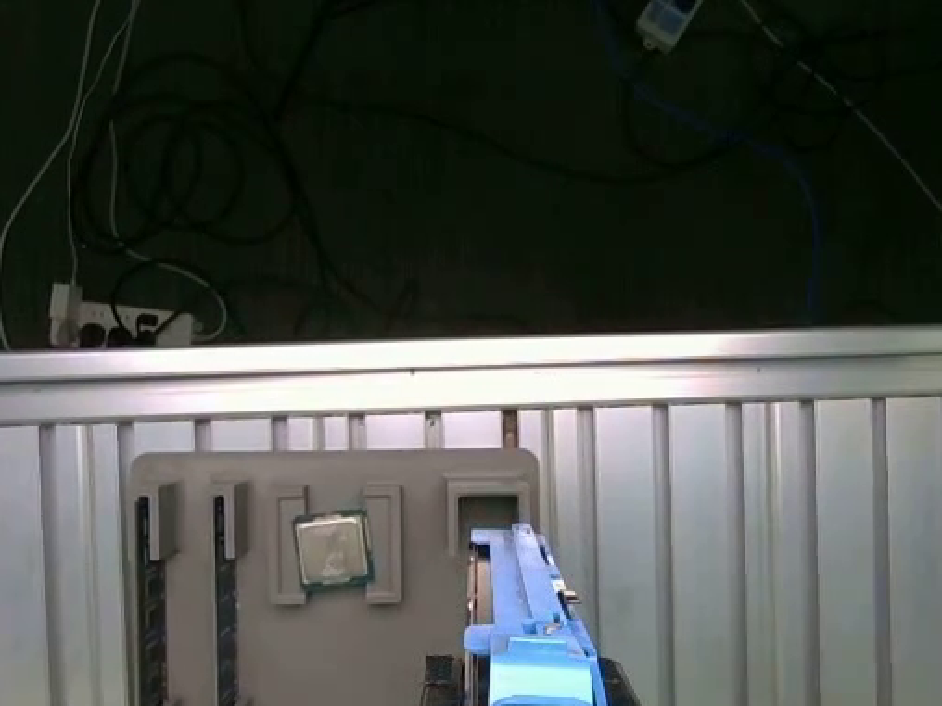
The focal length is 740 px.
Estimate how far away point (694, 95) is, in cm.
123.3
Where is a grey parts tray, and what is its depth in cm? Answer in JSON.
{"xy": [249, 656], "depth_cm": 37.2}
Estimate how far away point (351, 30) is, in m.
1.209
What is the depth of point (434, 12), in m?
1.212
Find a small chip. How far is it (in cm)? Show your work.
Location: (330, 540)
Opposite edges: (329, 513), (338, 587)
Apparent size = sqrt((338 - 329)**2 + (587 - 513)**2) = 75 px
True size ~ 3.7 cm
Distance = focal length * true size / apparent size = 740 * 3.7 / 75 = 36.5 cm
